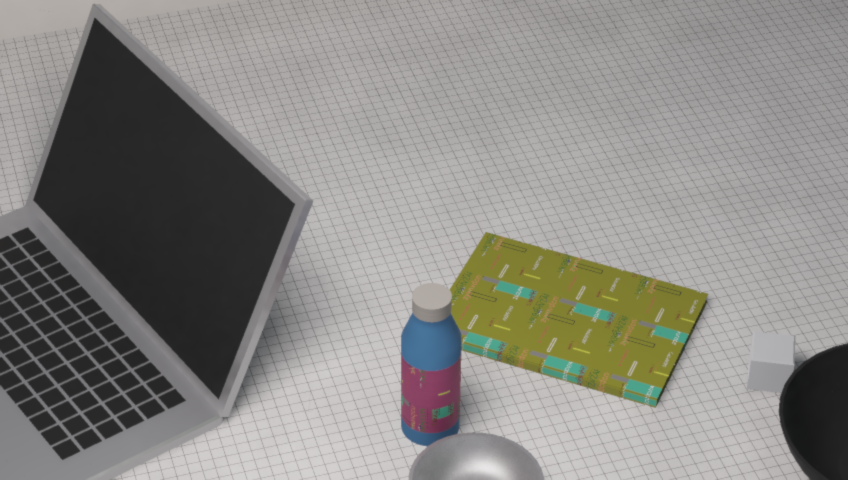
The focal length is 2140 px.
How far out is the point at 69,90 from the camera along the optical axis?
6.031 feet

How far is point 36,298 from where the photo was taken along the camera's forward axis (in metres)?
1.792

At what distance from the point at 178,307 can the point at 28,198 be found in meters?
0.235

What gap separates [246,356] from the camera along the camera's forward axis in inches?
65.75

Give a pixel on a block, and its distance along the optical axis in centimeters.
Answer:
(770,361), 171.0 centimeters

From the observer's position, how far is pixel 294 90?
2040 millimetres

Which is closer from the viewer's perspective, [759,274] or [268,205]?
[268,205]

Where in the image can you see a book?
(573,318)

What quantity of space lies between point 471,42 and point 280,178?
0.513m

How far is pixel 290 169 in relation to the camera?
6.390 ft

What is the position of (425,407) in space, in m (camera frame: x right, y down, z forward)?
(0.001, 0.129, 1.655)

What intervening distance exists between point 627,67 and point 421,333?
551 millimetres

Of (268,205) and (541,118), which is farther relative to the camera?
(541,118)

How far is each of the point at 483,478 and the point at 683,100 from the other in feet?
1.750

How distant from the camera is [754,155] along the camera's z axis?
1.968 meters

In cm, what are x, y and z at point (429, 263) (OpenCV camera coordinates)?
(0.5, 2.0, 185.0)

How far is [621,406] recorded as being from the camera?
1718 mm

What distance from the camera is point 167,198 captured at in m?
1.738

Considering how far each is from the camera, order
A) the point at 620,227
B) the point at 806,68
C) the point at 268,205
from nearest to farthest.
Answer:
the point at 268,205 → the point at 620,227 → the point at 806,68
